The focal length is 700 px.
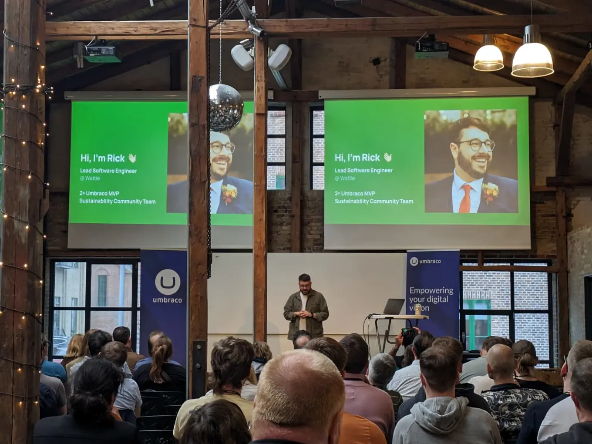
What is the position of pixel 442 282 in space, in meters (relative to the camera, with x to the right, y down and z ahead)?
(2.17, 0.89, 10.44)

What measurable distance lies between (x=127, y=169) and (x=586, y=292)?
7.29 metres

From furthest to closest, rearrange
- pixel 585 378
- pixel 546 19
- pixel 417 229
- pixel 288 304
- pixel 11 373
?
pixel 417 229, pixel 288 304, pixel 546 19, pixel 11 373, pixel 585 378

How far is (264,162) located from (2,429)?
4.77m

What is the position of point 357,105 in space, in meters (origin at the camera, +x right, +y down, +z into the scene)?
(0.98, -1.85, 11.20)

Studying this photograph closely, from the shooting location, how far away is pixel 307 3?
11844 millimetres

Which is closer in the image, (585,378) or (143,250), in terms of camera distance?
(585,378)

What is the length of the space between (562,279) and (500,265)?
97cm

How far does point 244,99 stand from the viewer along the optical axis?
1145 cm

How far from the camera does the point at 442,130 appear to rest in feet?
36.4

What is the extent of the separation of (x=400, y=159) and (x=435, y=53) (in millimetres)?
2293

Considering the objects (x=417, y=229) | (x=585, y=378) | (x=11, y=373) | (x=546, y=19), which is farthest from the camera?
(x=417, y=229)

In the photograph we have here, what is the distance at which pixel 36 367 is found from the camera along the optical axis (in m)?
3.41

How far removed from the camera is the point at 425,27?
25.2 ft

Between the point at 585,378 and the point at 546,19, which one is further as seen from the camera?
the point at 546,19

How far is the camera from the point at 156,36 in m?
7.95

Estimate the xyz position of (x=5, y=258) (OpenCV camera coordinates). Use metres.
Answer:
(-1.37, 0.17, 3.31)

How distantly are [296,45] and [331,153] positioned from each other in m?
1.83

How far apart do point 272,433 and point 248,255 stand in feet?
31.7

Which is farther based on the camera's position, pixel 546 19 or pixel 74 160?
pixel 74 160

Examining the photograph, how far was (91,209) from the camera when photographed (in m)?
11.2

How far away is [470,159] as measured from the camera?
11094 millimetres

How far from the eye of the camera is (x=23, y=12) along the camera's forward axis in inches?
136
